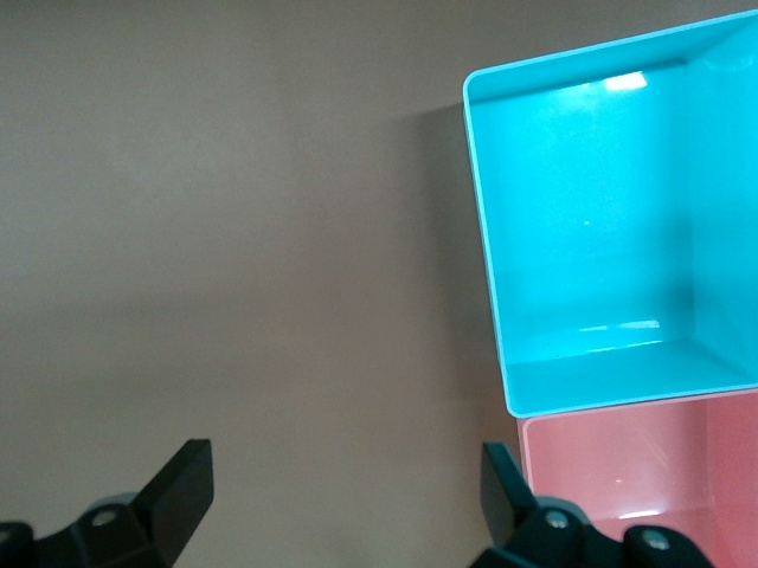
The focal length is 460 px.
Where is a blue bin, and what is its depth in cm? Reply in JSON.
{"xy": [614, 150], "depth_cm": 47.5}
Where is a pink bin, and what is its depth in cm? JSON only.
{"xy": [672, 464], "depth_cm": 55.6}
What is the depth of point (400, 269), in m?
0.519
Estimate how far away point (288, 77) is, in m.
0.477
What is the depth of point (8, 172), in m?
0.522
